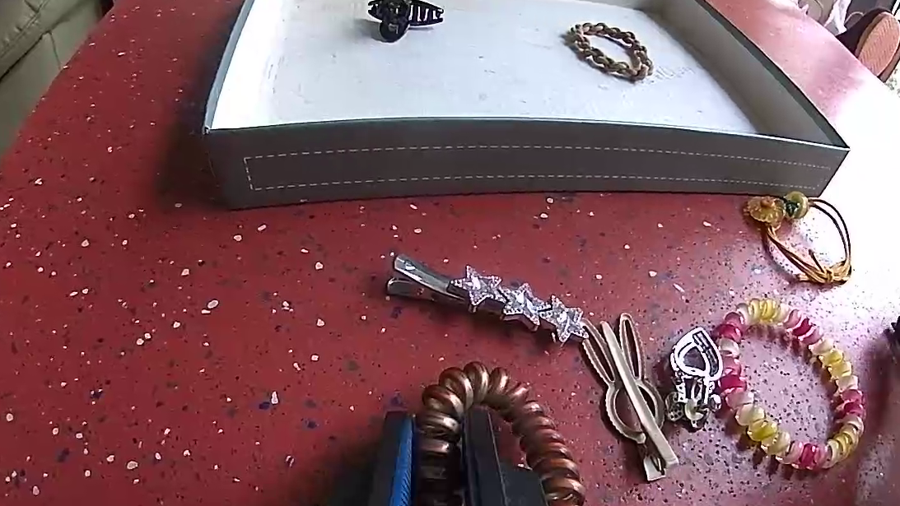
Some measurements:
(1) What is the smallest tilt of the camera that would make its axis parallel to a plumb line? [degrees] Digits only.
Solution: 39
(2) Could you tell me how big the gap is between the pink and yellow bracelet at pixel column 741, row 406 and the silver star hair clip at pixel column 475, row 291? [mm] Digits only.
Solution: 47
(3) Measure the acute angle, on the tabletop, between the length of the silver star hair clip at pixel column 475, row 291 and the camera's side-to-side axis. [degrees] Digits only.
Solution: 14
